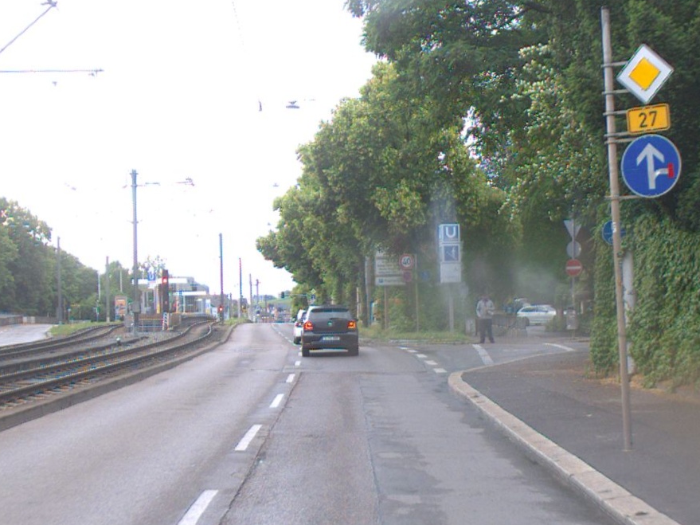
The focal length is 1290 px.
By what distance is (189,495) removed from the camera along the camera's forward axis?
11.1 m

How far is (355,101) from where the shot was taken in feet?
216

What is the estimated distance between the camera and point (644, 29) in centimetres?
1530

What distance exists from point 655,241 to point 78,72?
12.3 meters

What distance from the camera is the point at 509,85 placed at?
2876 centimetres

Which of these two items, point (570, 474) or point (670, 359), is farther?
point (670, 359)

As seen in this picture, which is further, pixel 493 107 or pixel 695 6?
pixel 493 107

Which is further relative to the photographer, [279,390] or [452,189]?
[452,189]

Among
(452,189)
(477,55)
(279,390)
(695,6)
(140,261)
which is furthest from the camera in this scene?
(140,261)

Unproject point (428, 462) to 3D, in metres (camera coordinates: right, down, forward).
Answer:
(0.80, 1.96, 13.11)

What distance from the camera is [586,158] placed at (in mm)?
22404

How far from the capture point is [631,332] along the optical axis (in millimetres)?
21591

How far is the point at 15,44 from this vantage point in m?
26.4

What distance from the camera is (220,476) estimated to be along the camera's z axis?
39.8 ft

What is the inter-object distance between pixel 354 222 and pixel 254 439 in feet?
163

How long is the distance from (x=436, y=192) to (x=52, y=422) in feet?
121

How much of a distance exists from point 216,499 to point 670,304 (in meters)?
11.3

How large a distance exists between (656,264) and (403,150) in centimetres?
3357

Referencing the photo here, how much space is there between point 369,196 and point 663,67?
41333 millimetres

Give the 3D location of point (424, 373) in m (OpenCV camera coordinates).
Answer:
(1.72, 2.43, 29.42)

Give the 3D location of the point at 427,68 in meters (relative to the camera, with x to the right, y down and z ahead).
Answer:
(1.68, -4.01, 28.09)

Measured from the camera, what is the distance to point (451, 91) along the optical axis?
1135 inches

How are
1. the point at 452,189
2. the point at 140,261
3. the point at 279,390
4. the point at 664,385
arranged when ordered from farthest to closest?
1. the point at 140,261
2. the point at 452,189
3. the point at 279,390
4. the point at 664,385
